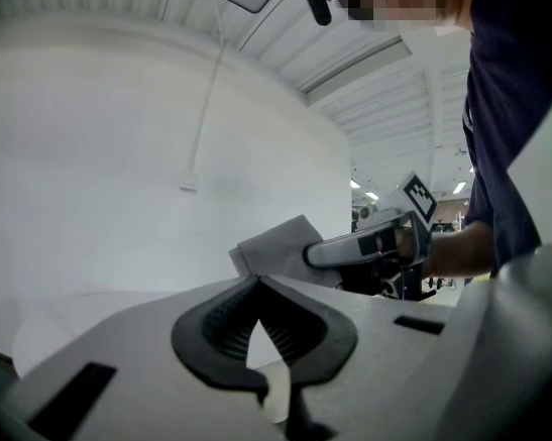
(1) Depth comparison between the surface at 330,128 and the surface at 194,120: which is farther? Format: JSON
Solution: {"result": "surface at 330,128"}
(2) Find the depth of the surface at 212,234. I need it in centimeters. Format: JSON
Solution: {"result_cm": 79.8}
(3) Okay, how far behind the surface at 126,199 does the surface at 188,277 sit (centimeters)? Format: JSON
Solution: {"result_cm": 20.6}
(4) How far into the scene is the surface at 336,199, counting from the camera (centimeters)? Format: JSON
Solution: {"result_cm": 168.4}
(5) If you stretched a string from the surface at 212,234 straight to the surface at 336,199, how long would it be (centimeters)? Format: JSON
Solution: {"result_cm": 140.4}
